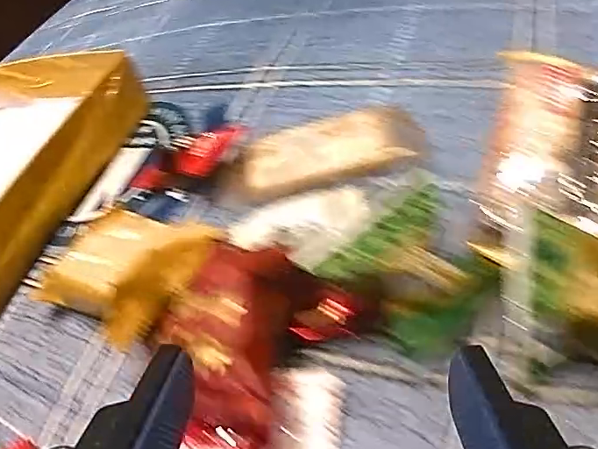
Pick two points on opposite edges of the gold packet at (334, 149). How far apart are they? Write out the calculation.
Real size ≈ 9.0 cm
Opposite edges: (229, 176), (420, 128)
Size in the image = √((420 - 229)² + (176 - 128)²) = 197 px
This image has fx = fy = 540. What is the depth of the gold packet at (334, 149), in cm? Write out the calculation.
Depth = focal length · real size / size in the image = 540 · 9.0 / 197 = 24.7 cm
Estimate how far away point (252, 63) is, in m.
0.332
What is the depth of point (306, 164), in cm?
23.9
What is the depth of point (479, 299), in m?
0.163
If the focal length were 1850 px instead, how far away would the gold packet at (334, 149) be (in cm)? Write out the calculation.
Depth = focal length · real size / size in the image = 1850 · 9.0 / 197 = 84.5 cm
